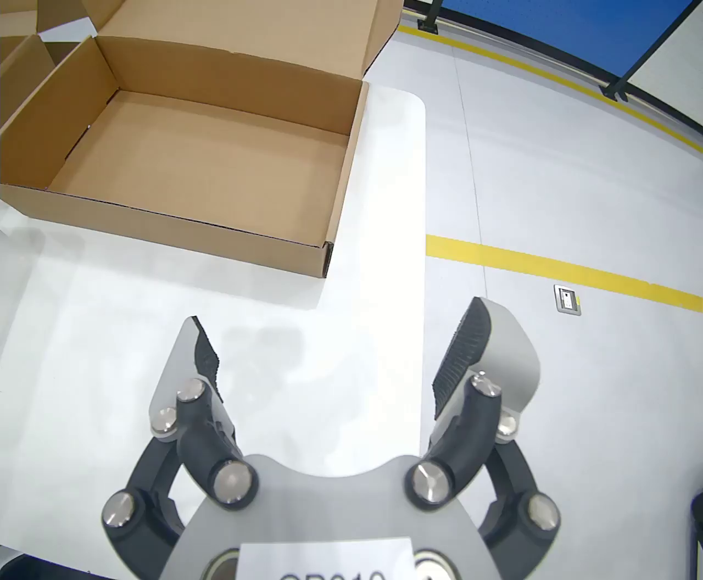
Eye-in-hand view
Input: camera to the spot at pixel column 537, row 496 distance pls
Report lengths in metres.
Output: 0.064
Input: Is the spot at pixel column 539, row 264 at less than 0.7 m from the camera?
Output: No.
Input: Which has the lower depth value, the spot at pixel column 112, row 442 or the spot at pixel column 264, row 132?
Output: spot at pixel column 112, row 442
Input: the depth at the spot at pixel column 152, row 291? Report lengths in metres.
Output: 0.240
Input: does the spot at pixel column 183, row 99 sit closer to the lens than the spot at pixel column 423, row 25 does
Output: Yes.
Input: Between the spot at pixel column 183, row 99 and the spot at pixel column 112, row 442, how far is it? Report lengths in metres.
Output: 0.372
